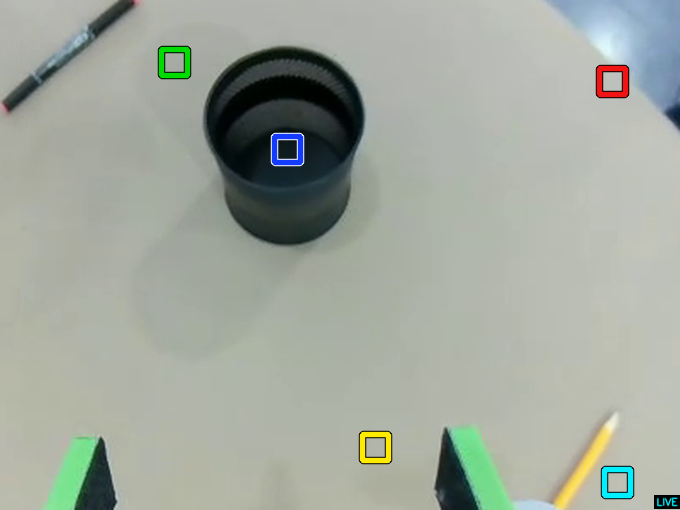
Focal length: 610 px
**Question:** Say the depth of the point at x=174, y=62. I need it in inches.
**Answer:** 16.6 inches

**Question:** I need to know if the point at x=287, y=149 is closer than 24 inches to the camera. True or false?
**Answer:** True

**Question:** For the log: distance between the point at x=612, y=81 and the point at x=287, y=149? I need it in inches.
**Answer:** 10.3 inches

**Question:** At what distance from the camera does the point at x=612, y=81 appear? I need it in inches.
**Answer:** 17.3 inches

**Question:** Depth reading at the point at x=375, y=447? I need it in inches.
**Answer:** 14.3 inches

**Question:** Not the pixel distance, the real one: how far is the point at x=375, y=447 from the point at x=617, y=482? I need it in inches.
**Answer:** 6.6 inches

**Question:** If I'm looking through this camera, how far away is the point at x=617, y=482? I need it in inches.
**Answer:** 14.3 inches

